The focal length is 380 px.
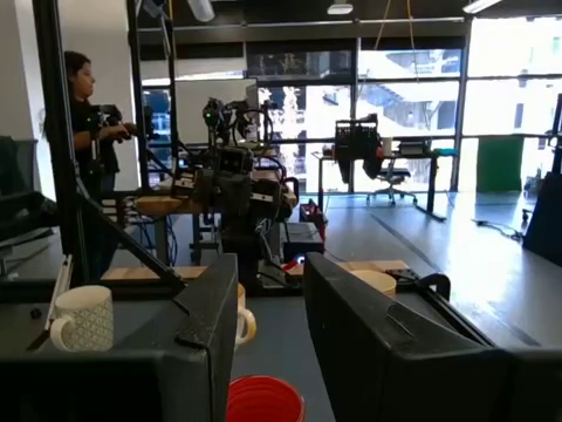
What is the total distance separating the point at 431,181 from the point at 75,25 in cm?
390.6

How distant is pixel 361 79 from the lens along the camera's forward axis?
13.944 ft

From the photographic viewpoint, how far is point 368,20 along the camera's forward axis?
13.391 ft

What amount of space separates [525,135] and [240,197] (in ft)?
15.604

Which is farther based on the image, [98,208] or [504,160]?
[504,160]

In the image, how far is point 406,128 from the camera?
14.422 ft

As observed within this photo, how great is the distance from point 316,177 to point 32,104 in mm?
2835

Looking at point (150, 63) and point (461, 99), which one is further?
point (461, 99)

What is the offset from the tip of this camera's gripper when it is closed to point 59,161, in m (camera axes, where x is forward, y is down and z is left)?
(0.614, -0.118, 0.444)

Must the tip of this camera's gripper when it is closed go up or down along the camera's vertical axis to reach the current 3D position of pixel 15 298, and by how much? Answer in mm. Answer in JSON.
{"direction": "down", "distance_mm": 184}

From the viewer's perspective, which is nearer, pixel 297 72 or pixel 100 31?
pixel 100 31

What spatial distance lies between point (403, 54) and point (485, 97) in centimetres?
102.0

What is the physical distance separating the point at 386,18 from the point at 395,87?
2.327 ft

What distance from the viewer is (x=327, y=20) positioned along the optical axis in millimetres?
4045

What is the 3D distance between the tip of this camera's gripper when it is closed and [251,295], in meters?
0.708

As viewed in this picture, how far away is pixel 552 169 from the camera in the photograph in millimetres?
3651

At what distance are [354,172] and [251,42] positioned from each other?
71.04 inches

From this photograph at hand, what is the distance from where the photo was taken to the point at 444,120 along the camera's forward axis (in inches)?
173.61

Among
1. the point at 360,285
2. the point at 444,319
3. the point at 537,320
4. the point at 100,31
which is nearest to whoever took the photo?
the point at 360,285

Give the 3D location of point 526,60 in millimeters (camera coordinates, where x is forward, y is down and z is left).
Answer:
(4288, -1593, -2579)

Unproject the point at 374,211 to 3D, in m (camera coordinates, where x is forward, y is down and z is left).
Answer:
(4.567, 0.007, -1.063)

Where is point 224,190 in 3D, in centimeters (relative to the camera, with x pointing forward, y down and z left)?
(60.5, -3.3, 9.2)

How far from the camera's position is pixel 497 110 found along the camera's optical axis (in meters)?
4.405

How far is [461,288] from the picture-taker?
276.5cm

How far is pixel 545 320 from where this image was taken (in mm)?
2378

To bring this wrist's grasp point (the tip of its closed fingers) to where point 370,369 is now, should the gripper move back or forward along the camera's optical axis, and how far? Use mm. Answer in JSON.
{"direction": "back", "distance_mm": 44}

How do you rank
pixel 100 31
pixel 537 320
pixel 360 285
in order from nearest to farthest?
pixel 360 285 < pixel 537 320 < pixel 100 31
